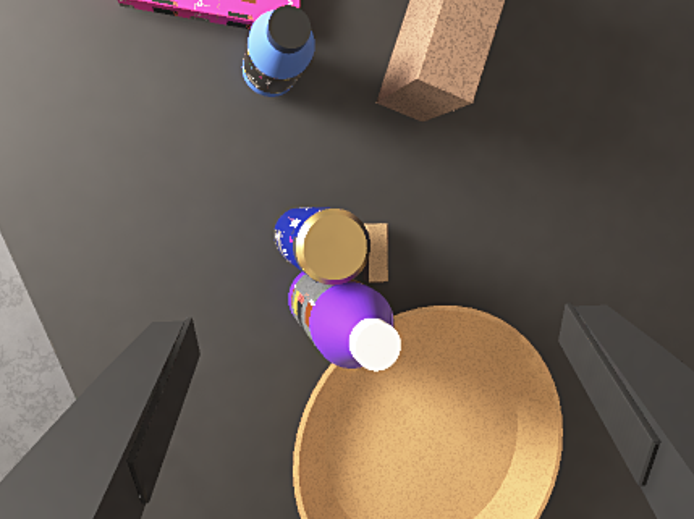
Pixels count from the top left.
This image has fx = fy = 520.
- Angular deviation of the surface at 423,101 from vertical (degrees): 0°
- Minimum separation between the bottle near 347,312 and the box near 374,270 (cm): 1.5 centimeters
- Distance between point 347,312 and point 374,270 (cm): 13.7 centimeters
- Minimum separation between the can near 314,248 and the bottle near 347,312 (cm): 0.5 centimeters
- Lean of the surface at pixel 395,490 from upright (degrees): 90°
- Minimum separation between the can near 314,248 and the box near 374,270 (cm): 3.3 centimeters
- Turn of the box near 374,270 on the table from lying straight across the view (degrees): 89°
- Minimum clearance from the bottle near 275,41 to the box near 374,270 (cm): 14.2 centimeters
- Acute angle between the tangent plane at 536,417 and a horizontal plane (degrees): 39°
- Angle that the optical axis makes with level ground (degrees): 74°
